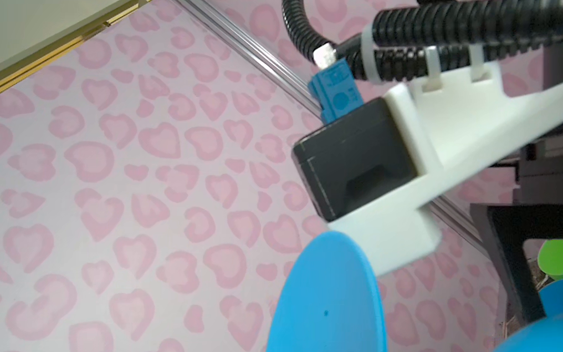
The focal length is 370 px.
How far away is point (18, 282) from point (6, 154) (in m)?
0.184

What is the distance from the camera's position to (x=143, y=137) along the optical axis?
2.118 feet

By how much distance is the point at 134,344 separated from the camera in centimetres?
47.7

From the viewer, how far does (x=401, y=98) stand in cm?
11.1

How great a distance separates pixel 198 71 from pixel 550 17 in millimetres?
738

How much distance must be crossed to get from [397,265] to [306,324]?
0.031 metres

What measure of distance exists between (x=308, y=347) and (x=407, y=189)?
1.97 inches

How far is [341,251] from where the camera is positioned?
0.091 meters

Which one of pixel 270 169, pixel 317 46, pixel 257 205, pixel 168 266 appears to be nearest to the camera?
pixel 317 46

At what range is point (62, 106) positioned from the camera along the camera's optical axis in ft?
2.021

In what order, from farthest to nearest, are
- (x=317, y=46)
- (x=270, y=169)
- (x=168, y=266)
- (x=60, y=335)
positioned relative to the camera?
(x=270, y=169) → (x=168, y=266) → (x=60, y=335) → (x=317, y=46)

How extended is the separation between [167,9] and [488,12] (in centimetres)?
83.4

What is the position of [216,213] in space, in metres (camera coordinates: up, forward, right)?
(-0.061, 0.628, -0.112)

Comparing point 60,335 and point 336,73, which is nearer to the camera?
point 336,73

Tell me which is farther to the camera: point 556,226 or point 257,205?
point 257,205

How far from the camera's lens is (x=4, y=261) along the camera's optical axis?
468mm

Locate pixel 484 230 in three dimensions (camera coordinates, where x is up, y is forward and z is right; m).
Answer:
(-0.024, 0.168, 0.092)

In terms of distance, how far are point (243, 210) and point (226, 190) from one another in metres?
0.045

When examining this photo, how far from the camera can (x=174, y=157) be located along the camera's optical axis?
0.651 m

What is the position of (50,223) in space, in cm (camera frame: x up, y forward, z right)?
(-6.4, 51.6, -32.6)

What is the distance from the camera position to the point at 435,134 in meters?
0.121

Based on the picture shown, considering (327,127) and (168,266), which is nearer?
(327,127)

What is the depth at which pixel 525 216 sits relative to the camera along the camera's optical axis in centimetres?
16.3
